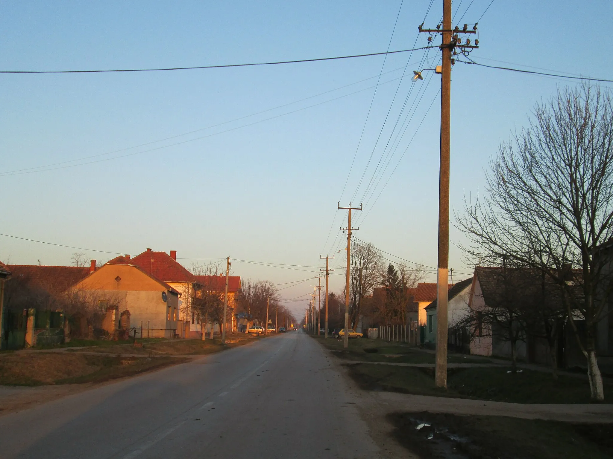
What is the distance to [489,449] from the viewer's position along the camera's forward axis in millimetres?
7832

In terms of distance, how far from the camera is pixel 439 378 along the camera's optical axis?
15484mm

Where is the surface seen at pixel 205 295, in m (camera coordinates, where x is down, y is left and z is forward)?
(6.10, 9.25, 48.41)

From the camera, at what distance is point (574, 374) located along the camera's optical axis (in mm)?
19203

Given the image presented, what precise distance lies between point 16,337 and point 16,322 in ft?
2.55

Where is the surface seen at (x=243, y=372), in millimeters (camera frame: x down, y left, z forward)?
(5426, 2387, 20016)

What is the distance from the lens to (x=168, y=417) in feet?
33.1

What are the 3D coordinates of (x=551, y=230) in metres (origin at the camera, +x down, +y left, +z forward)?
(0.02, -6.32, 13.66)

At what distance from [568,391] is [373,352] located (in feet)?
75.9

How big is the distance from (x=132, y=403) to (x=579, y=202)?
1165 cm

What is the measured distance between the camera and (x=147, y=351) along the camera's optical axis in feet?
101

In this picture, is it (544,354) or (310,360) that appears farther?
(310,360)

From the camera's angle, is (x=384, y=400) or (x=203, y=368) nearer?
(x=384, y=400)

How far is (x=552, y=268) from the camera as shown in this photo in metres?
13.7

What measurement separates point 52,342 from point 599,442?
27.9 metres

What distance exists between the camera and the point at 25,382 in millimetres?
15984

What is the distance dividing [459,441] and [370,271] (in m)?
64.5

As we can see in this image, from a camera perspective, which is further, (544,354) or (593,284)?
(544,354)

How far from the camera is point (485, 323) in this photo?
21.4 meters

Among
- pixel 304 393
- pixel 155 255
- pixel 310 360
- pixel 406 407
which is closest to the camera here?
pixel 406 407

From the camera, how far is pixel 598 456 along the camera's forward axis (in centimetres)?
799

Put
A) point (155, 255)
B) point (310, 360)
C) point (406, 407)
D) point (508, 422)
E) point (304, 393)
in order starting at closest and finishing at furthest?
point (508, 422), point (406, 407), point (304, 393), point (310, 360), point (155, 255)

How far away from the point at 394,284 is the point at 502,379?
5179cm
